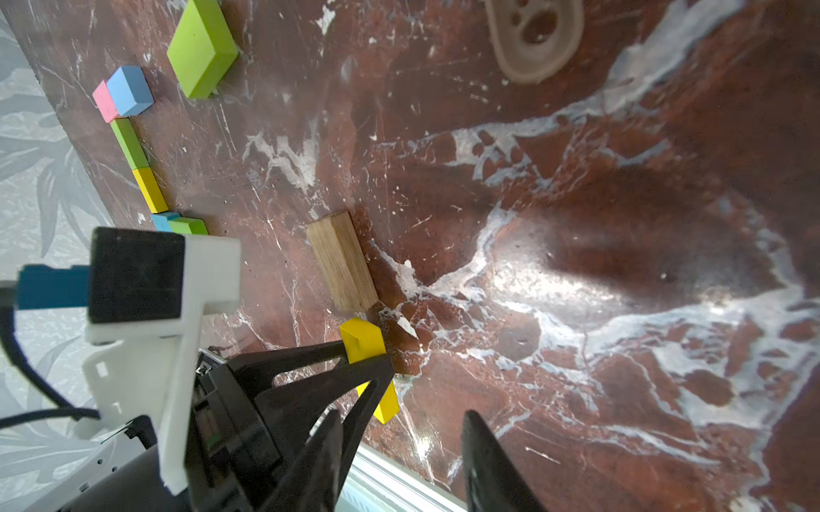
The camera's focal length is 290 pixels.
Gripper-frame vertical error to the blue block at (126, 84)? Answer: up by 10.3 centimeters
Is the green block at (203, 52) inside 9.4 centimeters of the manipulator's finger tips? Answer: no
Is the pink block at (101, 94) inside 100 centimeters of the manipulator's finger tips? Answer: yes
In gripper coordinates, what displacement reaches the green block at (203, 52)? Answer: left by 12.5 centimeters, up by 11.5 centimeters, forward by 15.0 centimeters
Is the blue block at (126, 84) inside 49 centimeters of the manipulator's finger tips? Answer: yes
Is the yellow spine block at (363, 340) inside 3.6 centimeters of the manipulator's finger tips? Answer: no
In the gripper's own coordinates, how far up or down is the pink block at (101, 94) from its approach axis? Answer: up by 9.6 centimeters
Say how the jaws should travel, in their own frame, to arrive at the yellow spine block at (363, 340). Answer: left by 2.5 centimeters, down by 3.7 centimeters, forward by 7.8 centimeters
